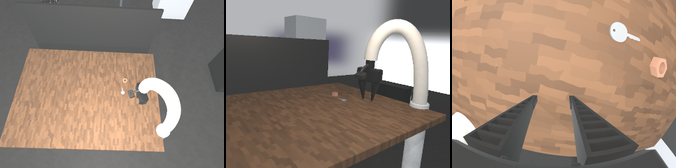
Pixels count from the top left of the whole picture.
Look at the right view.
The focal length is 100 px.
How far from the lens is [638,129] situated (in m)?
0.18

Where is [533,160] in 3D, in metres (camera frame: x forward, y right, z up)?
(1.560, -0.587, -1.465)

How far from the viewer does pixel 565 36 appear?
0.11 m

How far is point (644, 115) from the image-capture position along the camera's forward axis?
0.17 metres

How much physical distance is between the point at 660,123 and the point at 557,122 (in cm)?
29.8

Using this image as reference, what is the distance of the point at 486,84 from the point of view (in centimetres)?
13.0

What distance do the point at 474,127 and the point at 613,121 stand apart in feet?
0.99

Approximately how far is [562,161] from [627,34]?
2.16 metres

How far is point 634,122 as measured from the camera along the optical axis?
0.17 meters

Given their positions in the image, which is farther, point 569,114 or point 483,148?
point 569,114

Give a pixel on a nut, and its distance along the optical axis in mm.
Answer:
[656, 66], 115 mm

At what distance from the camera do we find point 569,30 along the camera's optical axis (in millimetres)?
111

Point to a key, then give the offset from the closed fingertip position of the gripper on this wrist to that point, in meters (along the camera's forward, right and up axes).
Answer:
[620,33], offset (-0.030, 0.089, 0.086)

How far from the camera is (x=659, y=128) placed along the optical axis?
20.2 cm

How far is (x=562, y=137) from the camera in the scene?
6.78 inches

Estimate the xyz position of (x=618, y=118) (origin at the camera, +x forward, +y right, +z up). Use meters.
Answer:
(0.164, 0.099, -0.064)

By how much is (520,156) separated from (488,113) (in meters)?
2.05
